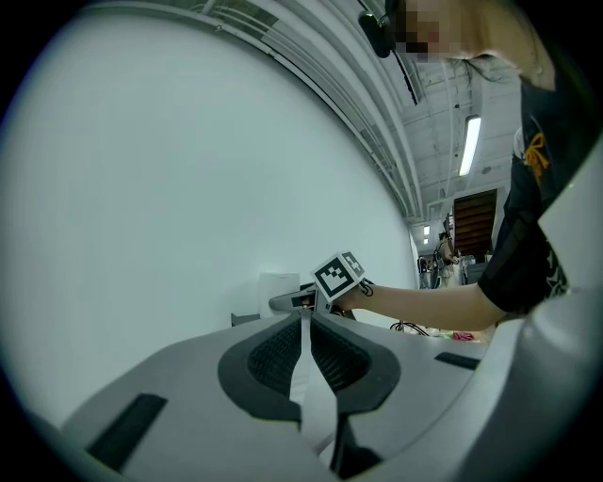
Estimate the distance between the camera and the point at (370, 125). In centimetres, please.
117.0 centimeters

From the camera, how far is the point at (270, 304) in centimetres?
29.3 centimeters

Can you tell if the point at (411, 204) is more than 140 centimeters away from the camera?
yep

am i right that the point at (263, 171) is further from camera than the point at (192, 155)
yep

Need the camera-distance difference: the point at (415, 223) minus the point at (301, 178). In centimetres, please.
334.4 centimeters

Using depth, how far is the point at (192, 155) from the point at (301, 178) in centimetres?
37.8 centimeters

